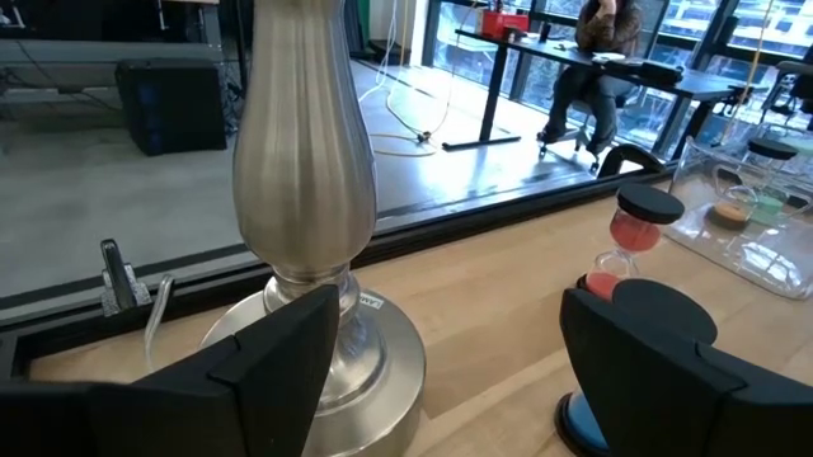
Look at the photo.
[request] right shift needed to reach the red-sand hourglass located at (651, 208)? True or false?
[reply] True
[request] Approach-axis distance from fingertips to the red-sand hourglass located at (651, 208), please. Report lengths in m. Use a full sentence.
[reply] Along the gripper's pointing direction, the red-sand hourglass located at (651, 208) lies ahead of the fingertips by 0.180 metres.
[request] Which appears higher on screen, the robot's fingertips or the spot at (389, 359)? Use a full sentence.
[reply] In the camera image, the robot's fingertips appear higher than the spot at (389, 359).
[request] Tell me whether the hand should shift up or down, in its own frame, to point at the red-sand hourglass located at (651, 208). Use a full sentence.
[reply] For pointing at the red-sand hourglass located at (651, 208), the required vertical shift in the tool frame is down.
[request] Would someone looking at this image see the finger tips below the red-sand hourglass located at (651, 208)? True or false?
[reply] True.
